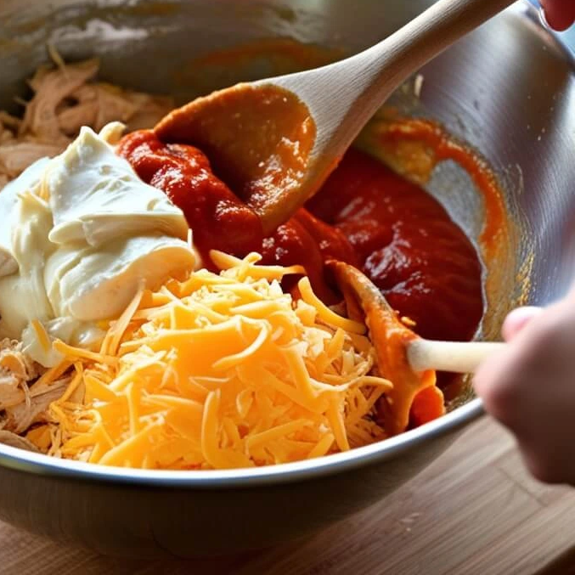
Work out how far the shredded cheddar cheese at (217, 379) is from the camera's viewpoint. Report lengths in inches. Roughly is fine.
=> Approx. 20 in
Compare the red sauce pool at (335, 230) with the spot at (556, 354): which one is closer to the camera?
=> The spot at (556, 354)
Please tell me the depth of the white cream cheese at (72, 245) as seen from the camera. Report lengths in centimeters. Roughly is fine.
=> Approx. 57 cm
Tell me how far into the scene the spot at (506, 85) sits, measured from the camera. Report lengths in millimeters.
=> Approx. 620 mm
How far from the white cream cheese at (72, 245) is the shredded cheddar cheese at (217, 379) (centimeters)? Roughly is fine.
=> Approx. 9 cm
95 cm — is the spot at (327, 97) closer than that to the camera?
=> Yes
